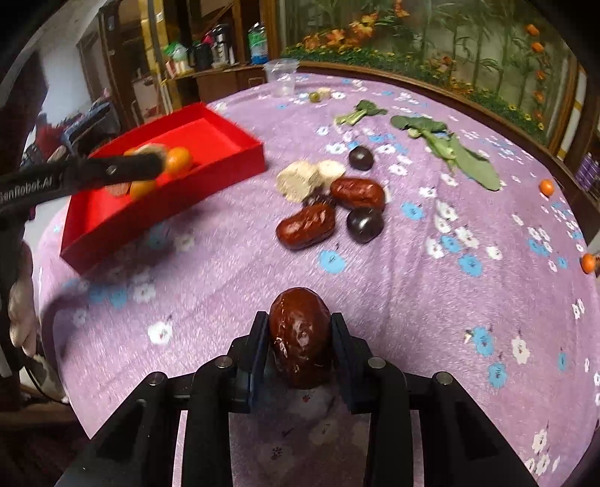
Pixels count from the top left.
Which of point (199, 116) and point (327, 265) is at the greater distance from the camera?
point (199, 116)

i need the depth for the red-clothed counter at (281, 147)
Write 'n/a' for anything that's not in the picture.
n/a

